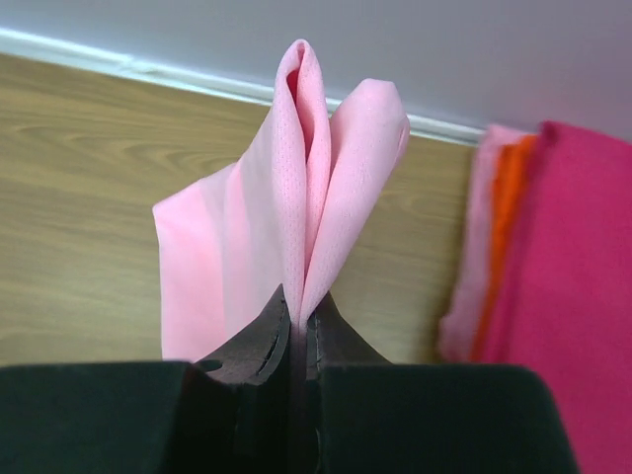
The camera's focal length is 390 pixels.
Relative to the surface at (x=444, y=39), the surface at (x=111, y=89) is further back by 81mm.
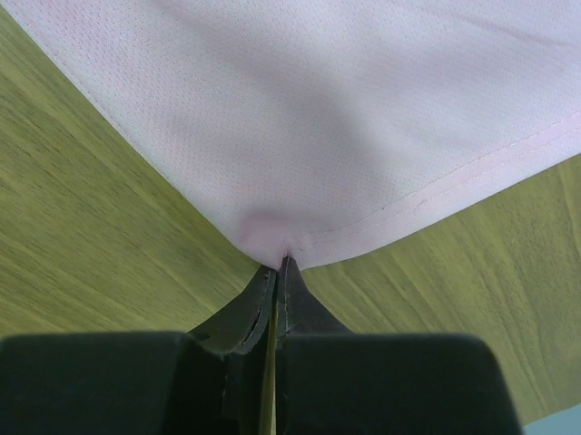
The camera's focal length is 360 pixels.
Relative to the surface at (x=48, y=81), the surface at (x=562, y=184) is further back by 48mm.
